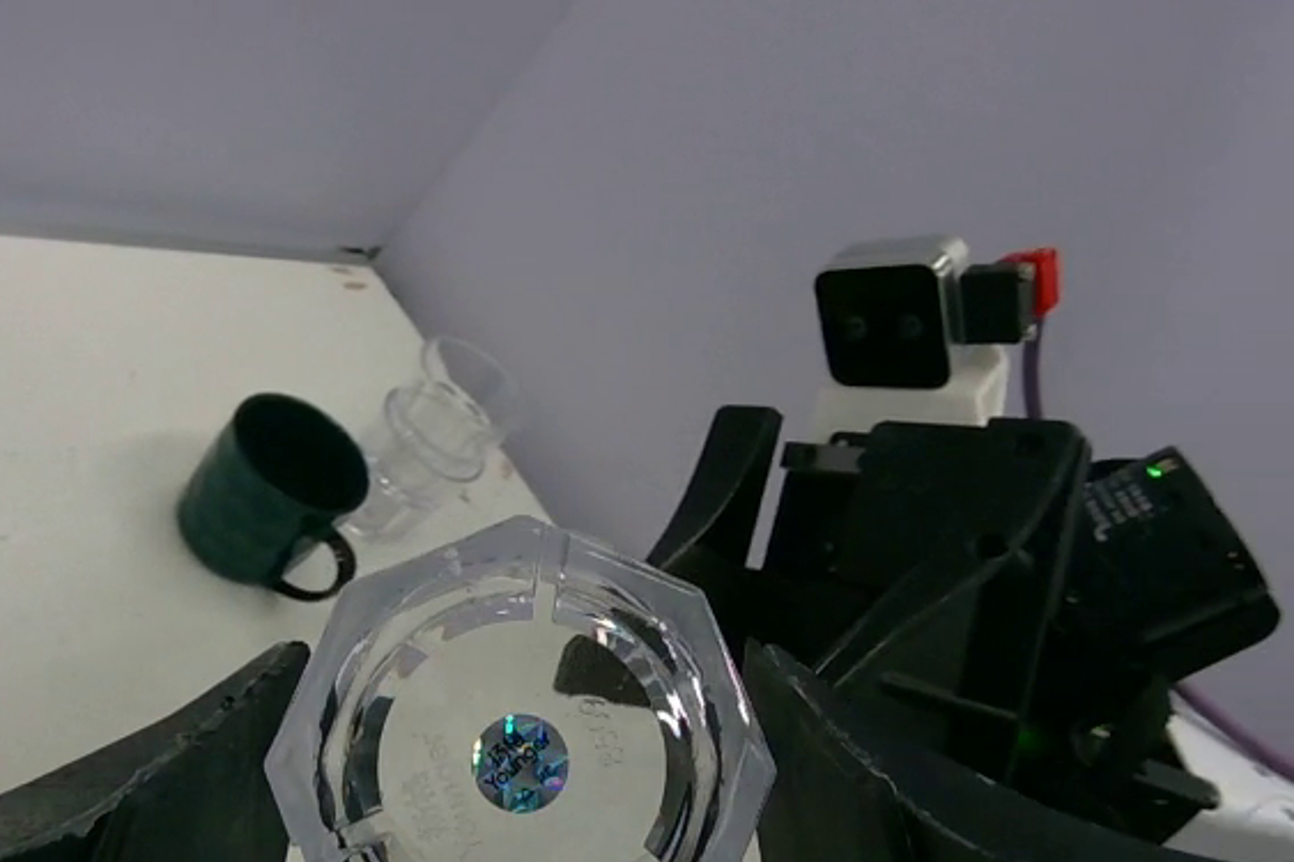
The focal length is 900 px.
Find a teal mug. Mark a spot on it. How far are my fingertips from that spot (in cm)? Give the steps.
Where the fingertips would meet: at (523, 707), depth ~ 14.8 cm
Teal mug: at (260, 511), depth ~ 49.5 cm
Ahead = object depth - fingertip depth = 49.5 - 14.8 = 34.7 cm
Right of the fingertips ~ -16.5 cm
Down from the fingertips ~ -5.1 cm
Straight-line distance = sqrt(ahead**2 + right**2 + down**2) = sqrt(34.7**2 + (-16.5)**2 + (-5.1)**2) = 38.8 cm
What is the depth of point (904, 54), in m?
0.670
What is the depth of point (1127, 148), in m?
0.616
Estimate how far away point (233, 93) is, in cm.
63.3
